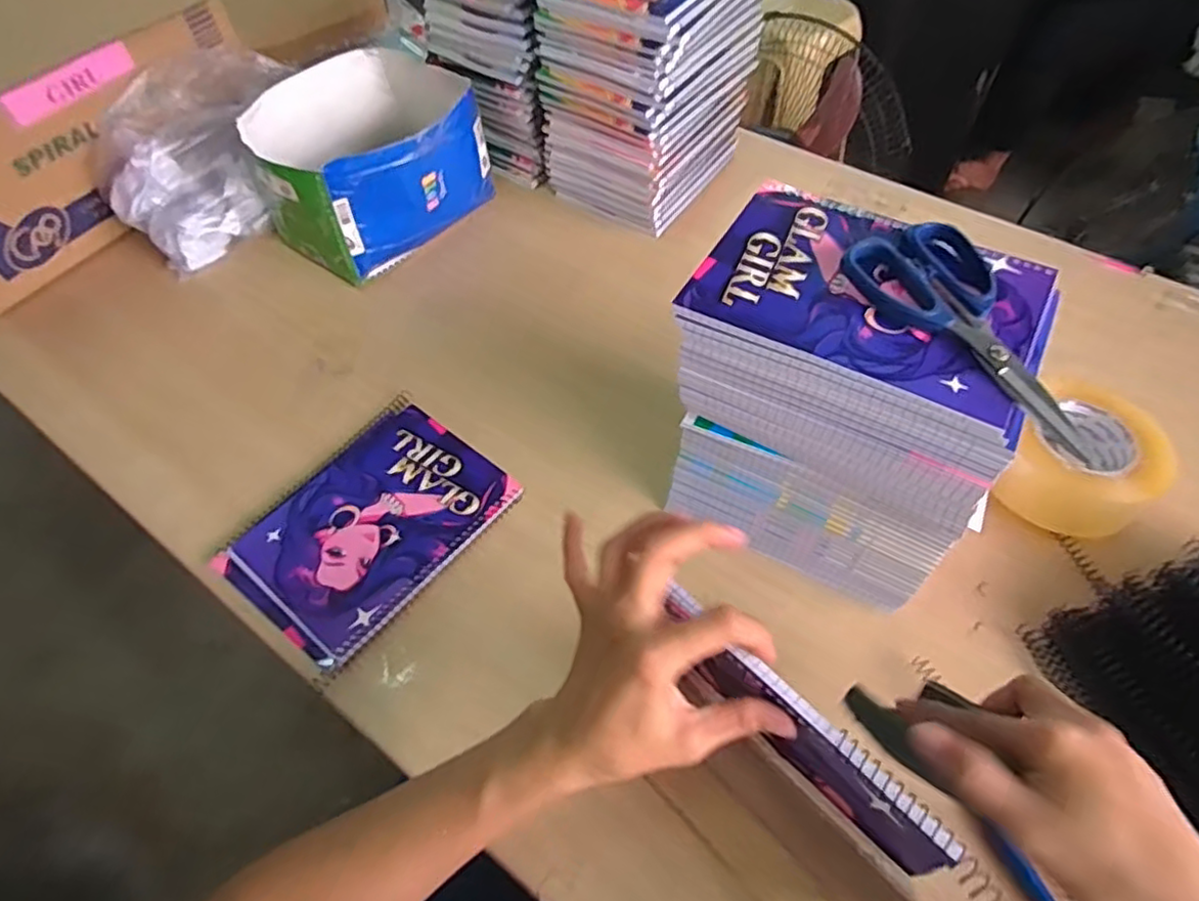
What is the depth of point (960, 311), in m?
0.363
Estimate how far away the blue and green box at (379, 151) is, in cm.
74.0
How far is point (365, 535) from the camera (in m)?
0.541
